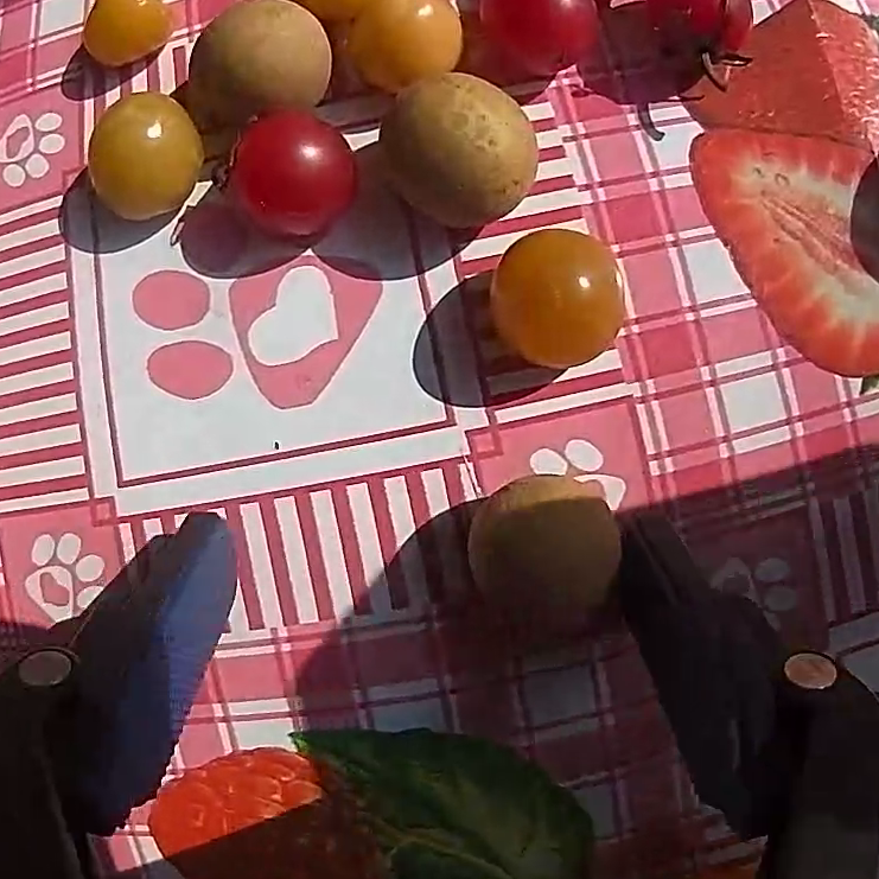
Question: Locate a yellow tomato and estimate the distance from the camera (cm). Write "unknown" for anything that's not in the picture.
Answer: (556, 298), 11.5 cm

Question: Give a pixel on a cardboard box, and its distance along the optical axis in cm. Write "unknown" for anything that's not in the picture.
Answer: unknown

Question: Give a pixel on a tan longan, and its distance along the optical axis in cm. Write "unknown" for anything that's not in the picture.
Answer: (545, 553), 10.6 cm

